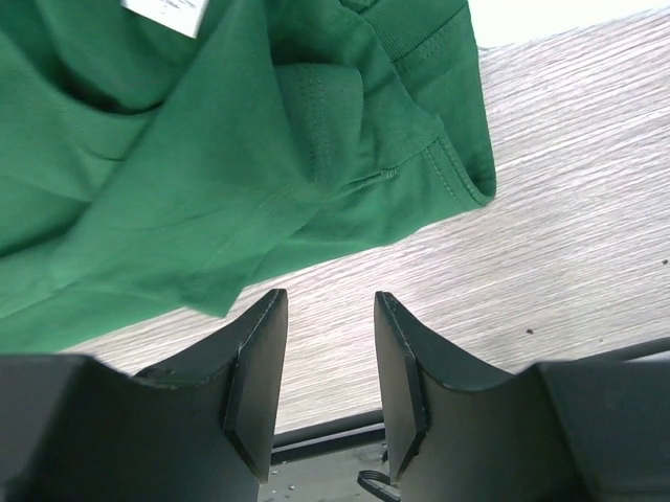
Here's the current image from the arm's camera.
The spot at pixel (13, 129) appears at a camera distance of 16 centimeters.
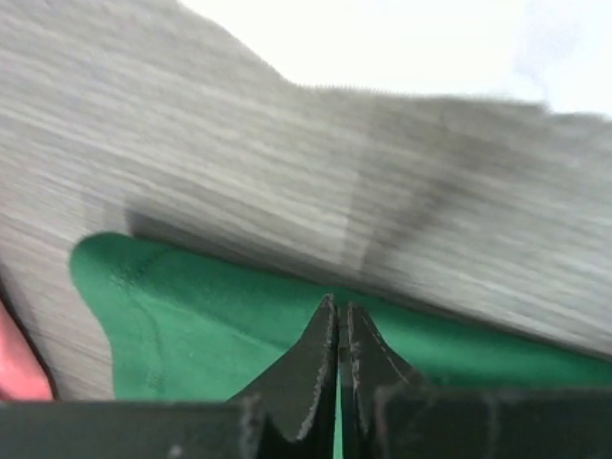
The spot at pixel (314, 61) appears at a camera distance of 10 centimeters.
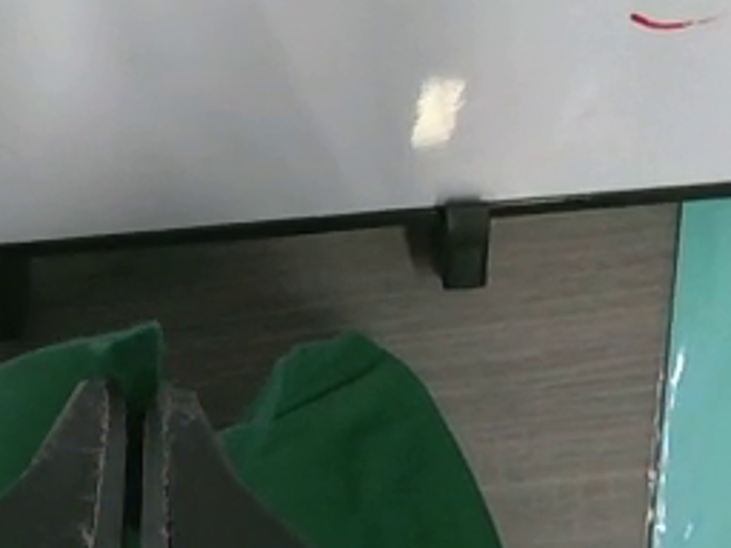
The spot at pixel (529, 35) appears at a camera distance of 31 centimeters.
